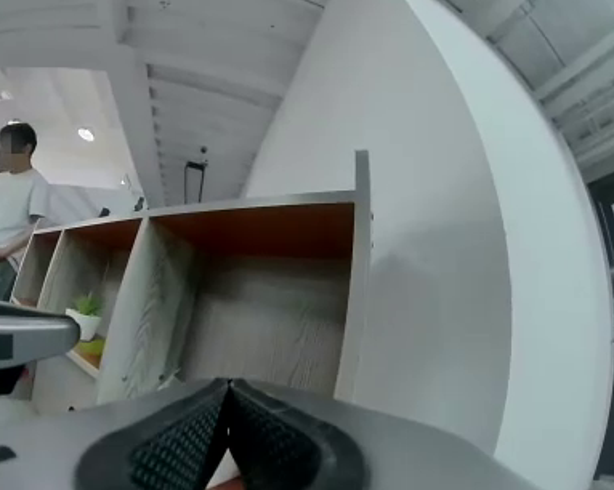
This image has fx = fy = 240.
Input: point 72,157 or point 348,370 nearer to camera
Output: point 348,370
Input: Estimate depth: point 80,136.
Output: approx. 3.537 m
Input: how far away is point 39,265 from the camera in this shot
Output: approx. 0.426 m
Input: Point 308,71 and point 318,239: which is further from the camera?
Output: point 308,71
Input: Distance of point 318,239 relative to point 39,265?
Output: approx. 0.797 m
